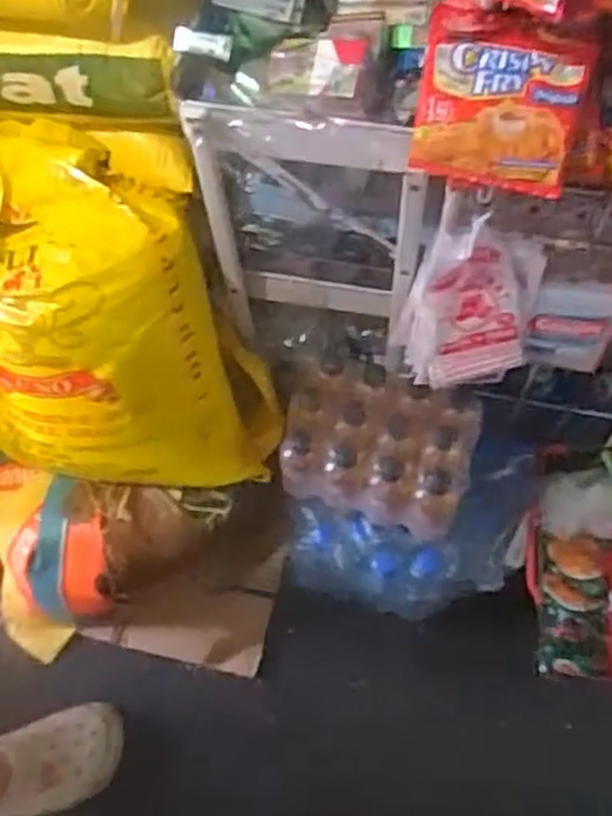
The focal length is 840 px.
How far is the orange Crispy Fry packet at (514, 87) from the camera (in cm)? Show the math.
Endpoints: (520, 16), (481, 188)
Physical size ≈ 13.1 cm
Size in pixels = √((520 - 481)² + (188 - 16)²) = 176 px
Distance = focal length · physical size / size in pixels = 840 · 13.1 / 176 = 62.5 cm
